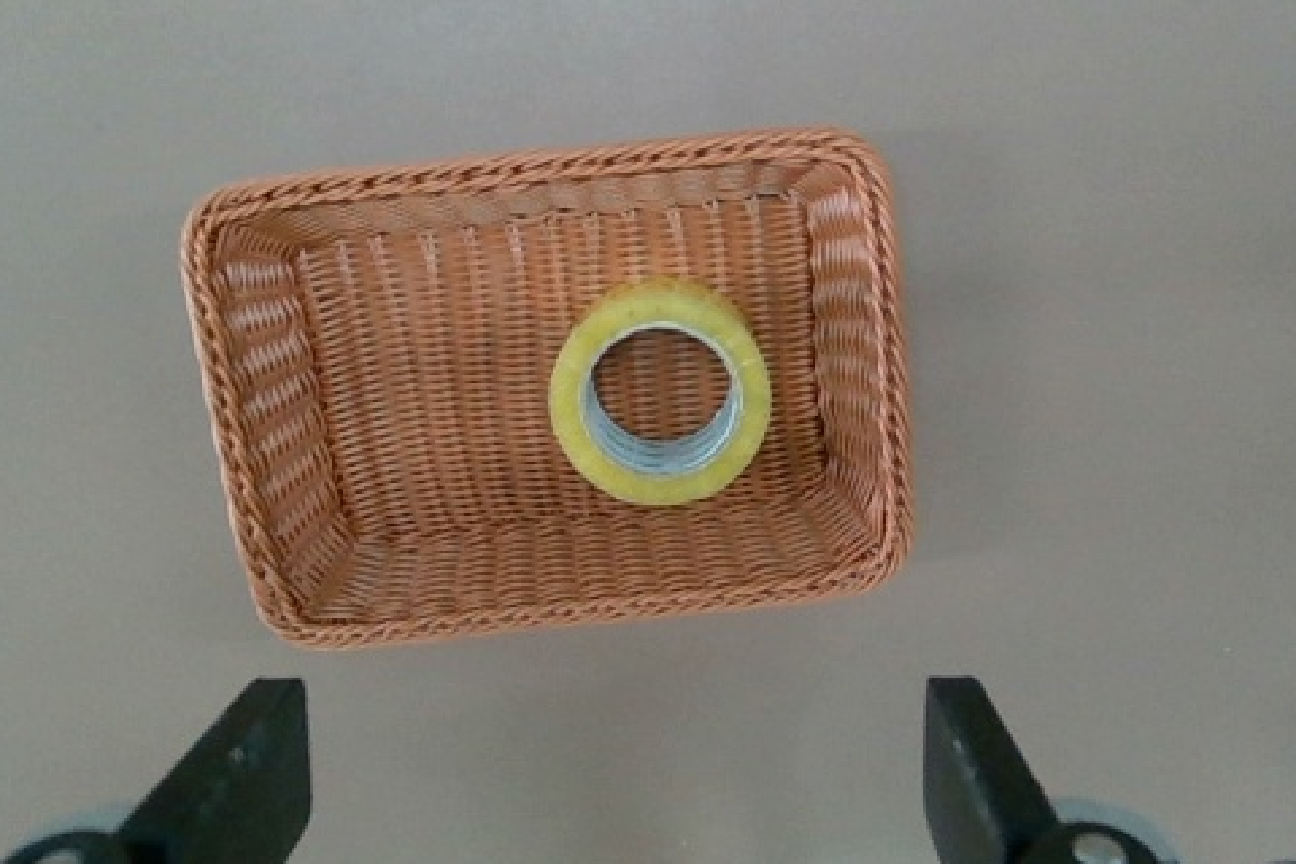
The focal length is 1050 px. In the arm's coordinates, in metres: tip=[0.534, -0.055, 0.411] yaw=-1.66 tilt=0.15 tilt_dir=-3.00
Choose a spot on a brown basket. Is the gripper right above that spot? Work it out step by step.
Brown basket: pixel (387, 314)
Going straight down, the gripper lands at: (640, 249)
Gap right in the picture ~ -0.137 m
Gap up in the picture ~ -0.031 m
Picture right, in the arm's axes = (cos(yaw), sin(yaw)) = (cos(-1.66), sin(-1.66)) = (-0.089, -0.996)
Picture up, in the arm's axes = (-sin(yaw), cos(yaw)) = (0.996, -0.089)
Move = gap right * picture right + gap up * picture up = -0.137 * (-0.089, -0.996) + (-0.031) * (0.996, -0.089) = (-0.019, 0.139) m
New position = tip + move = (0.534, -0.055) + (-0.019, 0.139) = (0.515, 0.084) m
Length of the move = sqrt((-0.019)**2 + 0.139**2) = 0.140 m
Lined up (within 0.02 m)? 0.140 >= 0.02, so no
